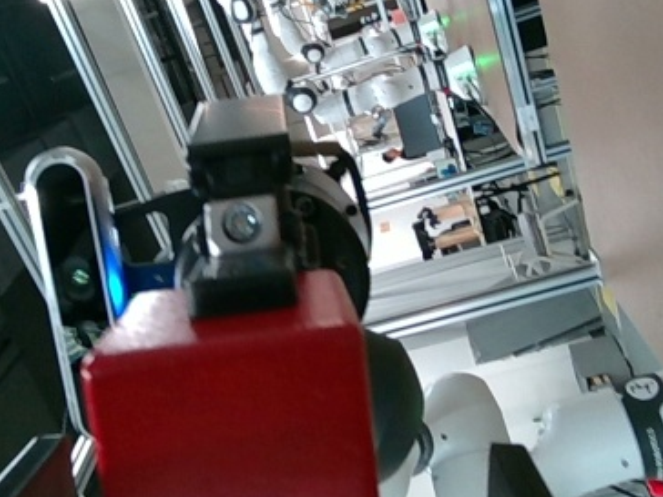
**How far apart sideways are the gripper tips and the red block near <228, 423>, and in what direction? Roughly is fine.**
Left: 11 mm

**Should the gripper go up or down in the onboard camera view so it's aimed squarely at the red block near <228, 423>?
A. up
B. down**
A.

